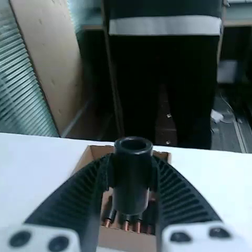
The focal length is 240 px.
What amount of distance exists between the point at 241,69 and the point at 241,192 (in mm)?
1620

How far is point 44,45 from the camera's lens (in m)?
1.164

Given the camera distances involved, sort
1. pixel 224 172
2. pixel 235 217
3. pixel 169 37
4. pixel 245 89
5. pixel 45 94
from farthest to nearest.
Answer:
pixel 245 89 → pixel 45 94 → pixel 169 37 → pixel 224 172 → pixel 235 217

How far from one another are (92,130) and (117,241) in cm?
141.3

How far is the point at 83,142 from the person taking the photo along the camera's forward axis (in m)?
0.531

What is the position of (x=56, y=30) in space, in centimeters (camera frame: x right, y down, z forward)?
(-35.5, -48.7, 122.9)

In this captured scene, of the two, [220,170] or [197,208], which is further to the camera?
[220,170]

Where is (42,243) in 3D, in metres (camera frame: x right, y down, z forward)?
(-0.025, 0.036, 0.074)

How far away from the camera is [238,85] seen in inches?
72.36

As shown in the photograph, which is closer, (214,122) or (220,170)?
(220,170)

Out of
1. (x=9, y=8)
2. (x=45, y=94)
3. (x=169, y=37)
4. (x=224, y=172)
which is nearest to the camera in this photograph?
(x=224, y=172)

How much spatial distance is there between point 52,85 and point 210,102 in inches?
31.49

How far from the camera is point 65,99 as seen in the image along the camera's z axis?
1.370 m

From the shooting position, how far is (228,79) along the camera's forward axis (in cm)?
186.4

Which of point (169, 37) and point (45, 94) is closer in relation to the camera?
point (169, 37)

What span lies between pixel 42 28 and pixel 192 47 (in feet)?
2.458

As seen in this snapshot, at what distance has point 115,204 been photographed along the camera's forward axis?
0.148 meters

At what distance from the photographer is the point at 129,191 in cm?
13.8

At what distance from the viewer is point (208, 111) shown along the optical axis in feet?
2.906

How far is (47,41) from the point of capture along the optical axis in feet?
3.851

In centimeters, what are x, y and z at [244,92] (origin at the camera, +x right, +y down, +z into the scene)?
(95.3, -26.7, 185.4)

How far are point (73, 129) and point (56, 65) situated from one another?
15.87 inches

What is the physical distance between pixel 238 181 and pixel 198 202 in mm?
349
